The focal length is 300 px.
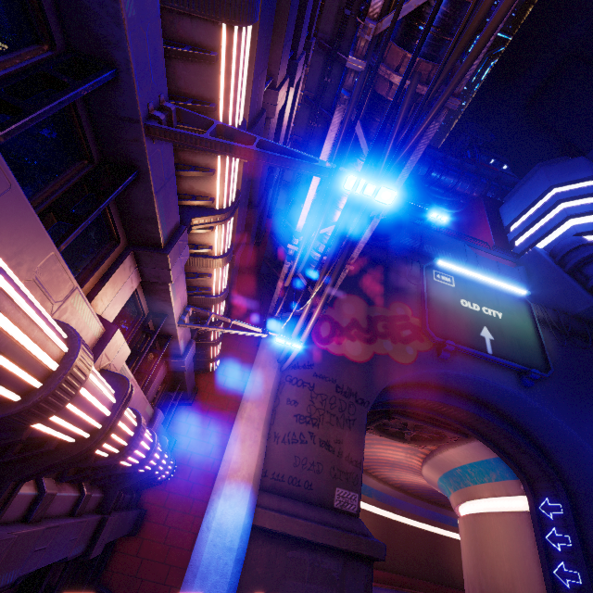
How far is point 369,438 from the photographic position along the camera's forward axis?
29.2m

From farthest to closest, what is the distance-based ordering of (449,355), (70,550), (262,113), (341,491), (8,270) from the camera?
(449,355) → (341,491) → (262,113) → (70,550) → (8,270)

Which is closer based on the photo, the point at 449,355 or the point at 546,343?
the point at 449,355

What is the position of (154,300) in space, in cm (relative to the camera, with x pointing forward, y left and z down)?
(651, 312, 9)

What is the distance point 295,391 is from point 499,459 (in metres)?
16.8

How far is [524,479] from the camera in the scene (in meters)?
18.3

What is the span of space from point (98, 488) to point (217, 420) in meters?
6.55

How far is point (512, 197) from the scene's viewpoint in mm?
35594

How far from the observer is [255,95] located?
7.64 metres

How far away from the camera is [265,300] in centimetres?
1761

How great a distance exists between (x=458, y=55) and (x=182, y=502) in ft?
49.6

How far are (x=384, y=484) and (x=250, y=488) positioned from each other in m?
44.5

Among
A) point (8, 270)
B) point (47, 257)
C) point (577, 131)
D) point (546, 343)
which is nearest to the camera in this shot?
point (8, 270)

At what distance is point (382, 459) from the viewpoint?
35.0 meters

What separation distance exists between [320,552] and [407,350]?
31.3 ft

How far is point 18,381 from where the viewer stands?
86.0 inches

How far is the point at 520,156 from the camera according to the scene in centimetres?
5991

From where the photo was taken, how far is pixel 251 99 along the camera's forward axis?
24.4 feet

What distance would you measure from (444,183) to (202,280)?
41.5 metres

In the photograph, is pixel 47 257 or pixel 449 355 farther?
pixel 449 355

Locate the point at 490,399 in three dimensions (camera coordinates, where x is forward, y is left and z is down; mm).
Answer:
(17281, -11314, 6021)

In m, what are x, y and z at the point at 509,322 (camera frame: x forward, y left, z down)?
(17.81, -12.77, 1.59)

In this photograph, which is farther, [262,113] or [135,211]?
[262,113]
